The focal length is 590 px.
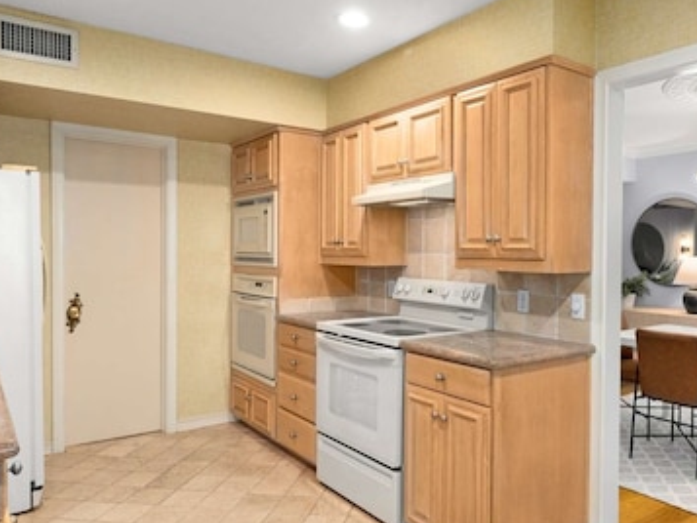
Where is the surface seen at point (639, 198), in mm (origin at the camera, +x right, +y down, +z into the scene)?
(3416, -745, 6573)

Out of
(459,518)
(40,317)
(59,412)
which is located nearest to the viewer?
(459,518)

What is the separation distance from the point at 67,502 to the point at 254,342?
142 centimetres

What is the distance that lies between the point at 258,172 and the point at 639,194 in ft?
15.3

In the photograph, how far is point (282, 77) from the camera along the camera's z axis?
12.9 ft

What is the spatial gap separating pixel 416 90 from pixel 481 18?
55 cm

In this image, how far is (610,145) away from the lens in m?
2.51

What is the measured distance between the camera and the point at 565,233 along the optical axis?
244 cm

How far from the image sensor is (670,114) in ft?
15.2

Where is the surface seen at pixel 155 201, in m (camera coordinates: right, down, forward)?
(-1.33, -0.42, 4.38)

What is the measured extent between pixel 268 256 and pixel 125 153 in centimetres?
123

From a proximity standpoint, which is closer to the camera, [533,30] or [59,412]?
[533,30]

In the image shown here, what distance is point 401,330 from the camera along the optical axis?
10.7ft

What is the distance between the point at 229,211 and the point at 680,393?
3382 mm

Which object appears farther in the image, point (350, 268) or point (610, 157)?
point (350, 268)

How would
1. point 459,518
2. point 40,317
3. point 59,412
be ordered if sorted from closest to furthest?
point 459,518 < point 40,317 < point 59,412

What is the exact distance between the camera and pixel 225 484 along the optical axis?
343 centimetres

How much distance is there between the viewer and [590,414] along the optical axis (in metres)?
2.54

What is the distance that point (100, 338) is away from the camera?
13.9 feet

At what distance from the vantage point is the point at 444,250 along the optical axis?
11.3ft

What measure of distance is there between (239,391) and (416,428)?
6.98 ft

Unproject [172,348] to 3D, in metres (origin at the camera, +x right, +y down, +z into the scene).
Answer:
(-1.21, 0.62, 4.39)
